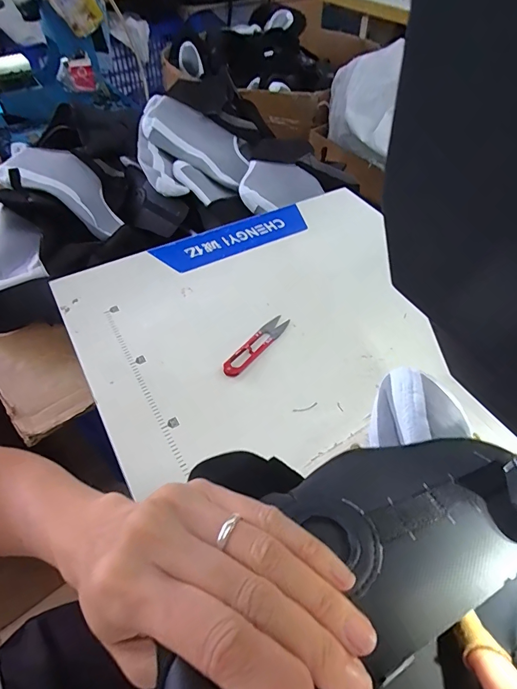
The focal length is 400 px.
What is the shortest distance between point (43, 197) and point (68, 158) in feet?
0.46

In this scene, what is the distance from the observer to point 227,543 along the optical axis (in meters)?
0.16

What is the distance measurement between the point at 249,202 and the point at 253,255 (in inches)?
6.80

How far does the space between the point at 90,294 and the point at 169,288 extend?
108 mm

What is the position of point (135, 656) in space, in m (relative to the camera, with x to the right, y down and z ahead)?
(-0.050, 0.126, 0.162)

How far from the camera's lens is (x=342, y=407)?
1.493 feet

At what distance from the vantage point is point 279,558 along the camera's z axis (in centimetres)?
16.1

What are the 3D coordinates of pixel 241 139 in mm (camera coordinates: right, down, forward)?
(-35, -428, 840)

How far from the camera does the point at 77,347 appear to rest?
0.52 meters

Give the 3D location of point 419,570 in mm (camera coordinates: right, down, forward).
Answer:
(73, 102, 182)

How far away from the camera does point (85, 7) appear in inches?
35.78

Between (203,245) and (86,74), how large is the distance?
76.3cm

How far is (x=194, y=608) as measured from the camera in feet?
0.46

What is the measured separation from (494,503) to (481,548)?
24 mm

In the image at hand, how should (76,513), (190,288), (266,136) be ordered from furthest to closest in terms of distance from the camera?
(266,136) > (190,288) > (76,513)

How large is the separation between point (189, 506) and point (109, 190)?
757 millimetres

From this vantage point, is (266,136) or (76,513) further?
(266,136)

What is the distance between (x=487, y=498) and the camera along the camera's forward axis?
203 mm

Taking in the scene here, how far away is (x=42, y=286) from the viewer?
0.63m

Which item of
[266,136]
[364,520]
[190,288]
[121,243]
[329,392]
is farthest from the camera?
[266,136]

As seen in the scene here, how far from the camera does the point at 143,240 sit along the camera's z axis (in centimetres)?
69.4

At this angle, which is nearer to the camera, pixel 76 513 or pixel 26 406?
pixel 76 513

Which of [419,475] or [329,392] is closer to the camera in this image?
[419,475]
